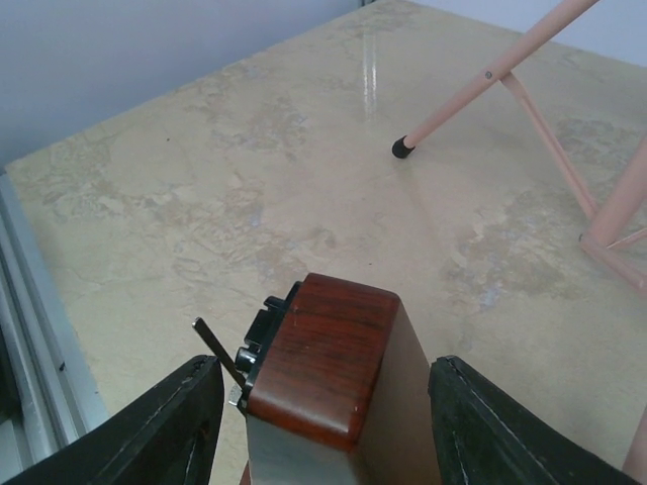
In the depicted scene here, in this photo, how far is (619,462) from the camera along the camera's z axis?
0.233m

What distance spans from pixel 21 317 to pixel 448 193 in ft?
1.358

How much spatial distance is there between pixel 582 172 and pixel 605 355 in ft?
0.657

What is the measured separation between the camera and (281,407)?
7.8 cm

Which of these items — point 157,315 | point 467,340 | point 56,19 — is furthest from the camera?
point 56,19

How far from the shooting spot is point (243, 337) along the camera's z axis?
0.310 m

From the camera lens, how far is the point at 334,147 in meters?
0.459

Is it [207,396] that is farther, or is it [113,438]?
[207,396]

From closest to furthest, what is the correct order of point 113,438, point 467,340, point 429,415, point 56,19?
point 113,438 → point 429,415 → point 467,340 → point 56,19

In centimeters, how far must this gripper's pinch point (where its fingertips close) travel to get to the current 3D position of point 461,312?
23.7

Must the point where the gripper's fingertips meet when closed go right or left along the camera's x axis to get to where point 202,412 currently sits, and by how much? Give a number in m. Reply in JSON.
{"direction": "left", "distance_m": 0.026}

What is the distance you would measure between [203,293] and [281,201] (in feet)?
0.407

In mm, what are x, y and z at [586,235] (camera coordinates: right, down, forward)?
(189, -3, 281)

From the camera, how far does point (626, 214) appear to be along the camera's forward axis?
10.00 inches

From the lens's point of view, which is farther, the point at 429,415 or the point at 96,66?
the point at 96,66

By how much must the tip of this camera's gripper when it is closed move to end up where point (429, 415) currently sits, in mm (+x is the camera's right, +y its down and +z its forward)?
(31, 19, 22)

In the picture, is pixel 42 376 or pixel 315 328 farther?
pixel 42 376

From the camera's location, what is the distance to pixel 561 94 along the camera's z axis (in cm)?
48.4

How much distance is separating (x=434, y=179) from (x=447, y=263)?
10.8 centimetres

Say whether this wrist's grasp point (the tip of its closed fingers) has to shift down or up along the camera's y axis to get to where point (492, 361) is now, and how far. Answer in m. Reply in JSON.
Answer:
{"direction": "down", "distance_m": 0.052}

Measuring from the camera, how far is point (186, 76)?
0.639 m

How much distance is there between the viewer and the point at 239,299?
33.5 centimetres

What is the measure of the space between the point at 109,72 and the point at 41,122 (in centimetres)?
11.8

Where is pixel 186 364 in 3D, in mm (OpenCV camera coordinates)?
(-30, 27, 86)

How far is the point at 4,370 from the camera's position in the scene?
31.1 centimetres

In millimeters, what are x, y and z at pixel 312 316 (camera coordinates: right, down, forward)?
(-2, 17, 90)

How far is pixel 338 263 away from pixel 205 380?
26.7cm
